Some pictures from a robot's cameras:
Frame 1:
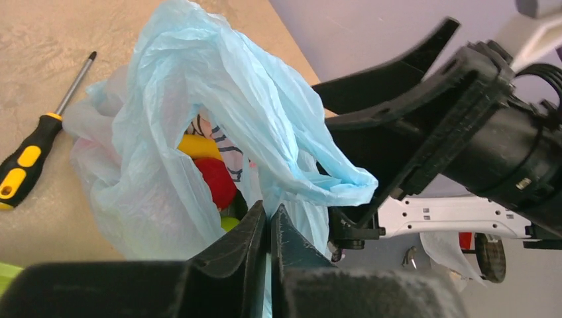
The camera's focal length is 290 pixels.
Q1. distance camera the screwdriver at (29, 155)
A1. around 0.273 m

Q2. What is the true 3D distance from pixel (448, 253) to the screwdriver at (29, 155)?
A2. around 1.016 m

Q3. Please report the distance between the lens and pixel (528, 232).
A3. around 0.378 m

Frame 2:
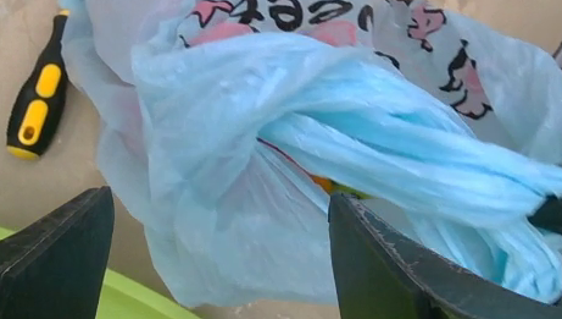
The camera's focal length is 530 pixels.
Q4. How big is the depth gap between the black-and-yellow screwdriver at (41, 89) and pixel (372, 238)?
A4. around 0.221 m

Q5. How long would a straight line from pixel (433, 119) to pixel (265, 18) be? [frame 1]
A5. around 0.526 m

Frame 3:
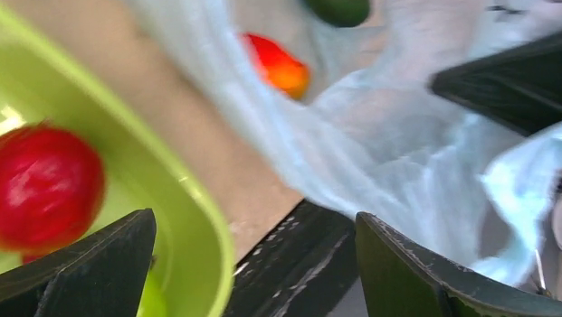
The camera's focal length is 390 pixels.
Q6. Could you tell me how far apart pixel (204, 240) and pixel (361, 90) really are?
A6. around 0.158 m

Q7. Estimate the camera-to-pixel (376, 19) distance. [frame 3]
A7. around 0.366 m

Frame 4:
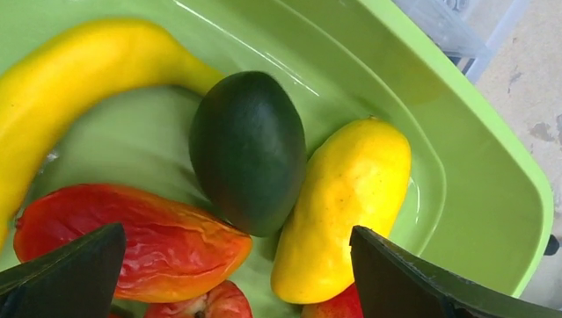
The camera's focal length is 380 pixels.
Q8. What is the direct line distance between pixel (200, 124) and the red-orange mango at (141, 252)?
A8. around 0.063 m

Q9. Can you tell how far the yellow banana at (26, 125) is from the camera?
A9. around 0.148 m

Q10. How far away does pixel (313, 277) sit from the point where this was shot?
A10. around 0.214 m

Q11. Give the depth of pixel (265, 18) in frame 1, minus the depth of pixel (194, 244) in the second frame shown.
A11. 0.385 m

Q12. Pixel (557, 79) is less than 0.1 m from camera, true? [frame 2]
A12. no

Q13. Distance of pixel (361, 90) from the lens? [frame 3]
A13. around 0.294 m

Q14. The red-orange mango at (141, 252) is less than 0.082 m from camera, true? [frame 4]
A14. no

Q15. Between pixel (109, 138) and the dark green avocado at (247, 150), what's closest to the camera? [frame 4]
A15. the dark green avocado at (247, 150)

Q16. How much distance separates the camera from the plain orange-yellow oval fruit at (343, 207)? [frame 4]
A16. around 0.203 m

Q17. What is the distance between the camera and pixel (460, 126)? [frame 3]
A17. around 0.254 m

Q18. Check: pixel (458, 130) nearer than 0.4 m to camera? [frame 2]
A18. yes

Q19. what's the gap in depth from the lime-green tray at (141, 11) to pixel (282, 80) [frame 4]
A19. around 0.040 m

